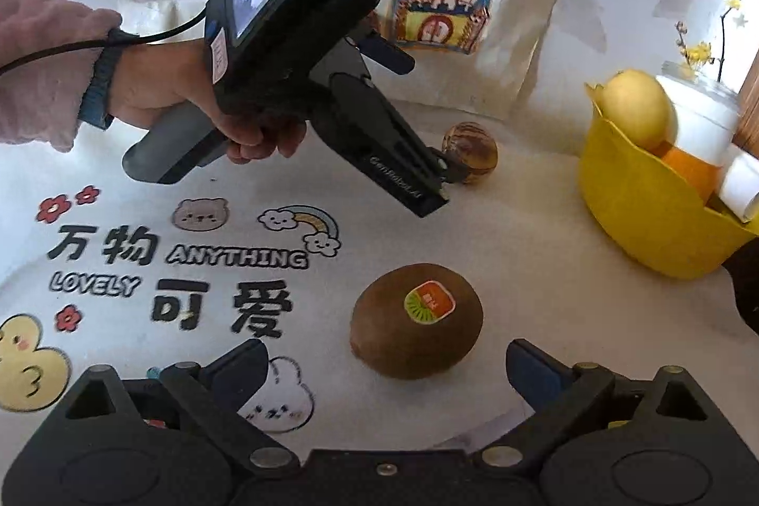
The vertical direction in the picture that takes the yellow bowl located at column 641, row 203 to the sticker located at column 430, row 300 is down.
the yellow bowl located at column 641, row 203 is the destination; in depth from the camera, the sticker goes farther
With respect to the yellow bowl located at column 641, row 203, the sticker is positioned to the left in the frame.
